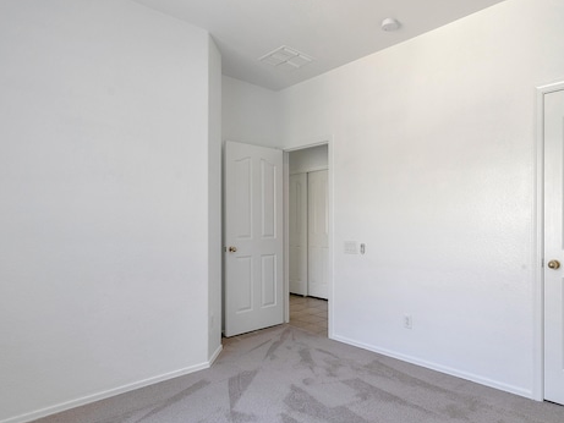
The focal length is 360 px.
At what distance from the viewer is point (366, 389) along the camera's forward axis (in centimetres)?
254

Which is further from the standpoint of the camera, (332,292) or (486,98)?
(332,292)

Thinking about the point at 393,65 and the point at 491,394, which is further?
the point at 393,65

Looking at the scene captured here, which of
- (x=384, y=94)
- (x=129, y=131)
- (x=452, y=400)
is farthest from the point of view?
(x=384, y=94)

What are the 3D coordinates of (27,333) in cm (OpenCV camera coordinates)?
(-159, 78, 234)

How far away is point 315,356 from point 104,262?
1.94m

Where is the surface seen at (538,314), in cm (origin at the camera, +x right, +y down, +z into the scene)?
(178, 72, 229)

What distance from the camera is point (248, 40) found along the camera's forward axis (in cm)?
329

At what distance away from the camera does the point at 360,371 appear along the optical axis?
2.88 m

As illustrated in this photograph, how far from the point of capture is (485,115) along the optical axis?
2.64 meters

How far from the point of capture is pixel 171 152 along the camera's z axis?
117 inches

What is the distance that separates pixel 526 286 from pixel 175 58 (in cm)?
321

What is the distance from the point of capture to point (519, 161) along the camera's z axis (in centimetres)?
245

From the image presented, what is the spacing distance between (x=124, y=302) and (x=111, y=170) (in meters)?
0.98

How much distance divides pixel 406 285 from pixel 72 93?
297cm

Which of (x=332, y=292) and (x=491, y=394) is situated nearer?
(x=491, y=394)

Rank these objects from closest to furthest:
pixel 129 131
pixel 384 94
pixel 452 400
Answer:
pixel 452 400, pixel 129 131, pixel 384 94

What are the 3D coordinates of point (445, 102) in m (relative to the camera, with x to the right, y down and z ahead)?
(1.36, -0.89, 2.87)

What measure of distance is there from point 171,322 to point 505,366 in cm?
259

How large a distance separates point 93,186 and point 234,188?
5.17 feet

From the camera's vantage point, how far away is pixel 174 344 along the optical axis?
2927 mm

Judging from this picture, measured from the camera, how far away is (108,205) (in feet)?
8.77

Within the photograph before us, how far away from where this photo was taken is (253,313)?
4.08 m
